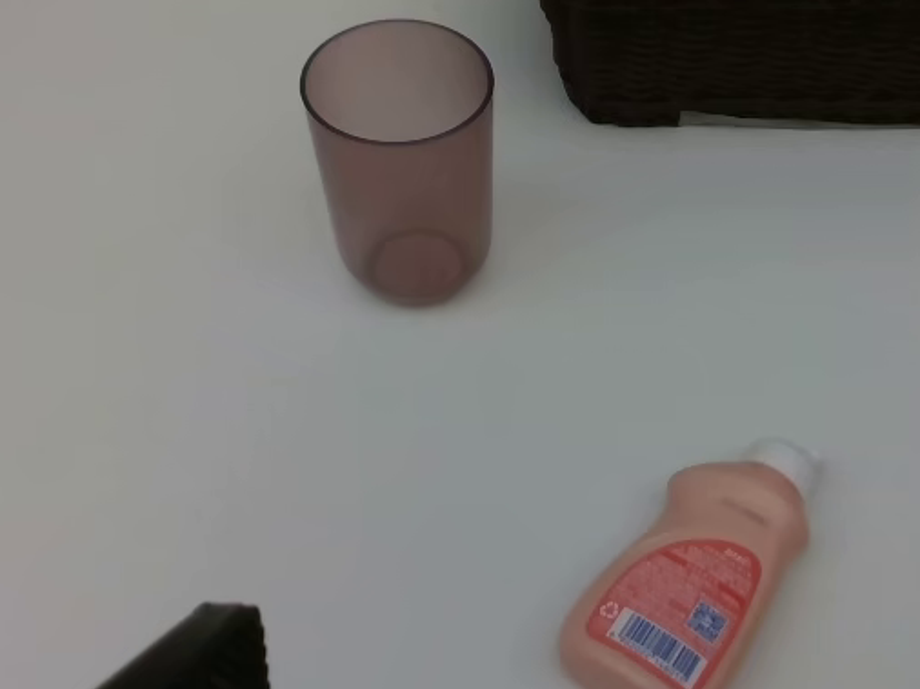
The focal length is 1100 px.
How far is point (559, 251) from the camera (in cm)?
48.8
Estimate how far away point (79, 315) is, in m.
0.454
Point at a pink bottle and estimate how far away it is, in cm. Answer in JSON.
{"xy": [659, 631], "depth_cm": 35.6}
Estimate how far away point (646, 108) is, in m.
0.522
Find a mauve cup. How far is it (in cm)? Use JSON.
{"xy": [397, 93], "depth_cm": 44.0}
